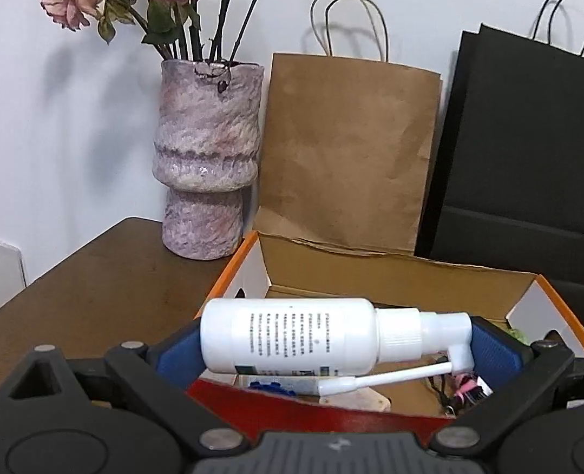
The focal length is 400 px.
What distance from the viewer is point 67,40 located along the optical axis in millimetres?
552

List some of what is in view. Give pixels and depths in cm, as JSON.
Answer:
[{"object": "black paper bag", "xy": [544, 164], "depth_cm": 36.8}, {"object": "open orange cardboard box", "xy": [551, 297], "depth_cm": 35.7}, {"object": "brown paper bag", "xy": [349, 153], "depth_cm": 45.7}, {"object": "white spray bottle", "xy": [289, 337], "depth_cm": 12.6}]

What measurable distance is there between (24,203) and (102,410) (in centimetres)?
82.0

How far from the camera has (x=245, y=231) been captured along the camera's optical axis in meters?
0.557

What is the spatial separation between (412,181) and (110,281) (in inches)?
14.51

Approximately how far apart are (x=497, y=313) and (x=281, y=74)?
387 mm

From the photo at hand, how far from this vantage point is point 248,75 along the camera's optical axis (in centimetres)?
42.4

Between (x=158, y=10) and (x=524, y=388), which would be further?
(x=158, y=10)

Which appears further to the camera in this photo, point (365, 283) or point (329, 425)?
point (365, 283)

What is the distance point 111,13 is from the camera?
36.6 cm

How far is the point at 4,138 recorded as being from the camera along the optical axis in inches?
25.74

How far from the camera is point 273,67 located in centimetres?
46.9

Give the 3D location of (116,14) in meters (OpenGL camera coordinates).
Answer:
(-0.204, 0.242, -0.371)

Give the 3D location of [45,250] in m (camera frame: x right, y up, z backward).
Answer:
(-0.511, -0.033, -0.724)

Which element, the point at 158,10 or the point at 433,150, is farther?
the point at 433,150

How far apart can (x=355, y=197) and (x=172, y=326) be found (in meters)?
0.249

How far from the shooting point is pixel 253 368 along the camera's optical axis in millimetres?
128

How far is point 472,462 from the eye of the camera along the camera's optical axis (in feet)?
0.169
